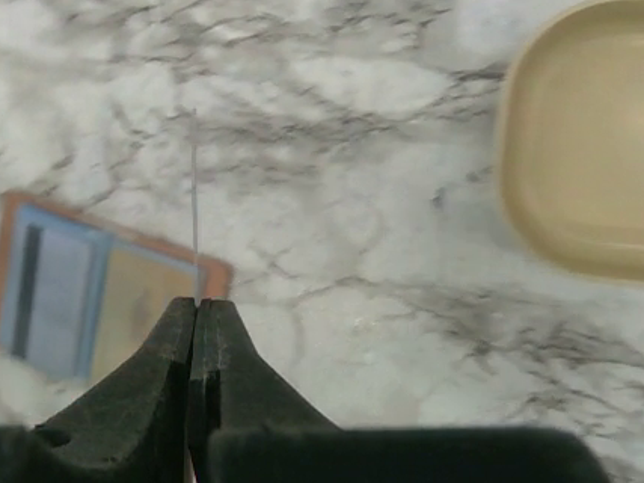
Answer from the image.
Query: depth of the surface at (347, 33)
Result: Looks like 31.0 centimetres.
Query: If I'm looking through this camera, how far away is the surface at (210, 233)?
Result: Around 34.6 centimetres.
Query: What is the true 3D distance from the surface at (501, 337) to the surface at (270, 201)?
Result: Around 12.6 centimetres, point to point.
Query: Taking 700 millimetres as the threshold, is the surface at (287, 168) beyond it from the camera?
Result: No.
